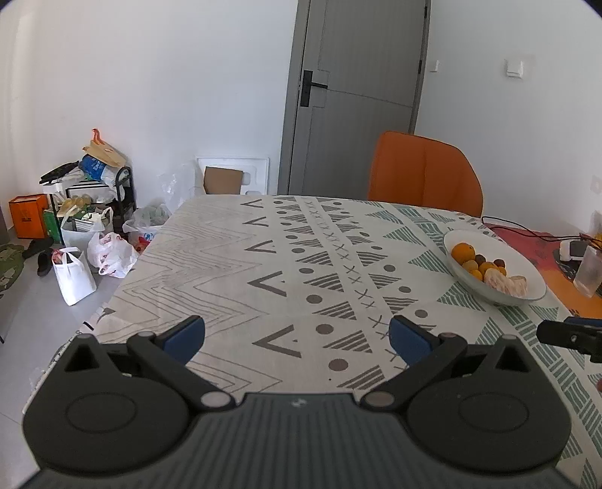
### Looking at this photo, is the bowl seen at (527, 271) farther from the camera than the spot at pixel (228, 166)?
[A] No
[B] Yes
A

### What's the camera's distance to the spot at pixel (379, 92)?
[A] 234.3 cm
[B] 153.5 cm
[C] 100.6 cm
B

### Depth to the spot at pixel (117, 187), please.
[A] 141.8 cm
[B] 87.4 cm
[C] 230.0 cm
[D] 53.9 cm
A

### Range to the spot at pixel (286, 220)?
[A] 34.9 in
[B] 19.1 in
B

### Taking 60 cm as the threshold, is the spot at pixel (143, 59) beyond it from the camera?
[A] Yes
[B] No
A

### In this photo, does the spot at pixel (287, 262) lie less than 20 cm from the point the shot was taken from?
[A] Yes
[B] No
B

